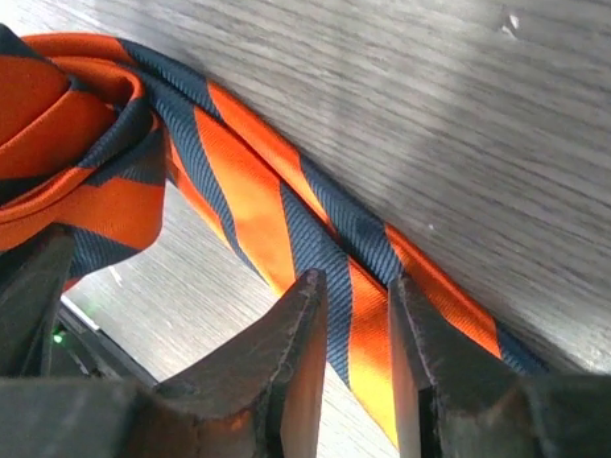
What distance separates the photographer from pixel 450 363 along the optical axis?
0.276 ft

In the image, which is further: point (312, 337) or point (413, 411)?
point (312, 337)

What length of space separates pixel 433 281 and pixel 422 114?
4.2cm

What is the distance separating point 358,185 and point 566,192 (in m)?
0.05

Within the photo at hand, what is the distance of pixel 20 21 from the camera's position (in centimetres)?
23.5

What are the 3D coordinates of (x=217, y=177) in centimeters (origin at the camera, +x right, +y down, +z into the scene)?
(-2.4, -1.5, 16.5)

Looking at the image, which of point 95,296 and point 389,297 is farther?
point 95,296

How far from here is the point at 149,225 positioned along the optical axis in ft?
0.60

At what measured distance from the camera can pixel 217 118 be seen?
0.524 ft

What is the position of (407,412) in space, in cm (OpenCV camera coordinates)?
(1.6, 2.9, 9.0)

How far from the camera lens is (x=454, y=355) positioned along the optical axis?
8.8 cm

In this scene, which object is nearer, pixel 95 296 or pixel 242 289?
pixel 242 289

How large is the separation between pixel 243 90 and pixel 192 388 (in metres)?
0.10

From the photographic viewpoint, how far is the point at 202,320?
27.3 cm

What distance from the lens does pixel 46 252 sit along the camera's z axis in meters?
0.16

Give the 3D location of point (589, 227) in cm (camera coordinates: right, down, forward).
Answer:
(5.3, 0.0, 10.1)

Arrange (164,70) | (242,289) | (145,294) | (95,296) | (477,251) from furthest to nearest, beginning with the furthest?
(95,296)
(145,294)
(242,289)
(164,70)
(477,251)

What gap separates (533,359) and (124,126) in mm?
119

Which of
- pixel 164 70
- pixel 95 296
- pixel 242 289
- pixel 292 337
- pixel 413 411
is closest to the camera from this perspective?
pixel 413 411

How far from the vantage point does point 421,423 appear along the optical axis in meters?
0.07

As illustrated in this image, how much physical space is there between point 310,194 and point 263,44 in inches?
1.53

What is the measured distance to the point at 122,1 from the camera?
0.571 ft

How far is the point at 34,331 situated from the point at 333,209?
94mm
